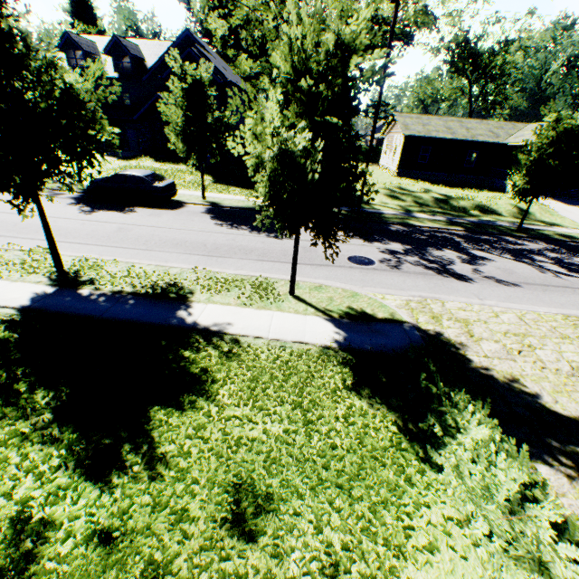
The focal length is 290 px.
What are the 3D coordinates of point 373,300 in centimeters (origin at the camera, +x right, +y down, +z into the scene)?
(245, 33, 848)

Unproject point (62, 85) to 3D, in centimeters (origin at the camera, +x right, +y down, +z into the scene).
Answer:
(-609, -548, 778)

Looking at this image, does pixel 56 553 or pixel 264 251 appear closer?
pixel 56 553

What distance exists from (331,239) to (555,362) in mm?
5960

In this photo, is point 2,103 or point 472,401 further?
point 2,103

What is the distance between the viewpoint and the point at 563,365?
6.62 m

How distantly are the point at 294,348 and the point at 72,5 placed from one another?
252 feet

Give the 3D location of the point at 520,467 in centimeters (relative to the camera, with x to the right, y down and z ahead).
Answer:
(291, 224, 365)

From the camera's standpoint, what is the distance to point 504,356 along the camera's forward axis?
6.75m

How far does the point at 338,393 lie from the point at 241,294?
412cm

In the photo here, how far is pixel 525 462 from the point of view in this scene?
11.7 ft

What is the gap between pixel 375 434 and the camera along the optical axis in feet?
14.7

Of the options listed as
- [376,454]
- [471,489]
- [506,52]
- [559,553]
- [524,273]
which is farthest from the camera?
[506,52]

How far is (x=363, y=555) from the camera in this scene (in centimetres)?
294

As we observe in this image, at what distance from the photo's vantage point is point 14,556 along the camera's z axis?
8.86 ft

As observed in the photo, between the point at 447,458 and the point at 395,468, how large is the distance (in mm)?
812

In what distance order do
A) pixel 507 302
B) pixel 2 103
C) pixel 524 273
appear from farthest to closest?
pixel 524 273 → pixel 507 302 → pixel 2 103

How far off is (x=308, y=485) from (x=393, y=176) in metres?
35.6

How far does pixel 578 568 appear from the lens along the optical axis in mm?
2680

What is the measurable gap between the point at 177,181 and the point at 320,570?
2525cm

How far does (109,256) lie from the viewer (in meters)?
10.1

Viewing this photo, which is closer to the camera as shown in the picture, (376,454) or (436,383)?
(376,454)

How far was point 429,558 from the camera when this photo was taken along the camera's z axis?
9.78 feet
